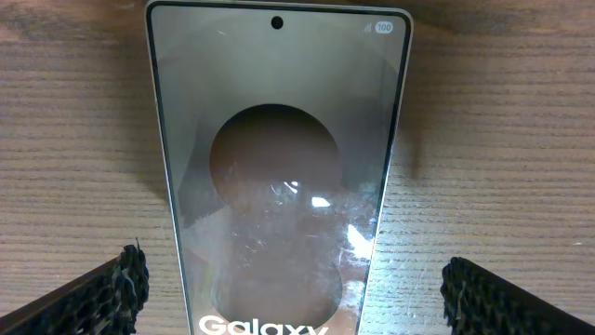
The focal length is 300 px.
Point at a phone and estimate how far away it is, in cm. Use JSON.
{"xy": [280, 73], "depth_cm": 9.1}
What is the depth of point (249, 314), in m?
0.131
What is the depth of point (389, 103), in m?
0.094
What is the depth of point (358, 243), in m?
0.116
